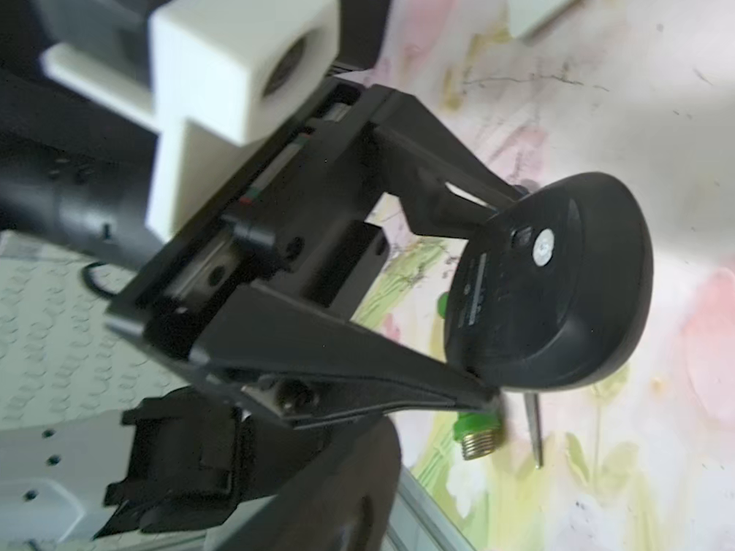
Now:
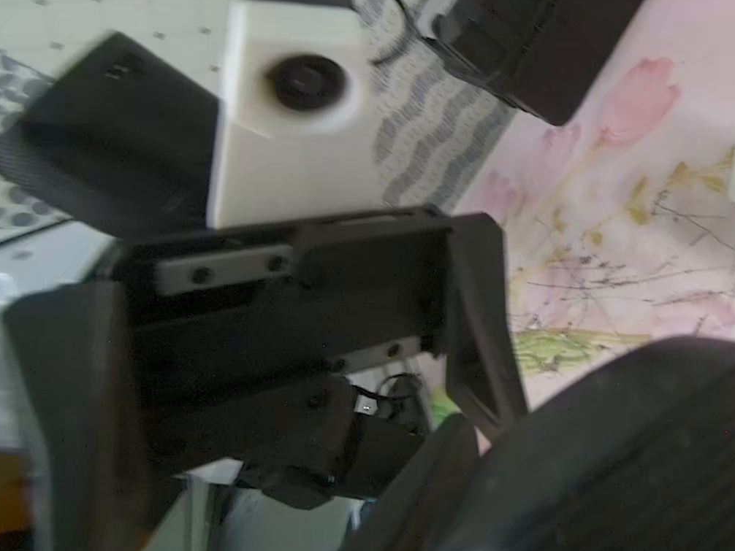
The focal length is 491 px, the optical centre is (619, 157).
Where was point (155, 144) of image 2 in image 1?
moved
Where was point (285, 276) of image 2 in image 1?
moved
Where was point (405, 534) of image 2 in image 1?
on the gripper
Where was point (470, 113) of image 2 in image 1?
hidden
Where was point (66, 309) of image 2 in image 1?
moved
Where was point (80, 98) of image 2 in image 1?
moved
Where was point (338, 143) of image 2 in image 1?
moved
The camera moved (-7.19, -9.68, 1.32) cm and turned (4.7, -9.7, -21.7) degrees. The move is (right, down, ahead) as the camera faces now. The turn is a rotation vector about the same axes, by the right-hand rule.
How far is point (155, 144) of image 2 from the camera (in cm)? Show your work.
In image 1: it moved, so can't triangulate
Depth by eye ≈ 19.3 cm
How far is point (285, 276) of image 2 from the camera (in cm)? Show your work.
In image 1: it moved, so can't triangulate
Depth by eye ≈ 17.2 cm
